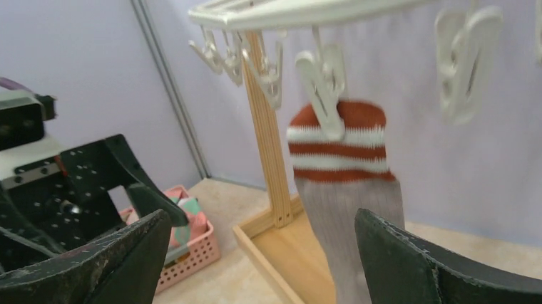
> Could you estimate how far the salmon sock is from the fingertips of the gripper?
~76 millimeters
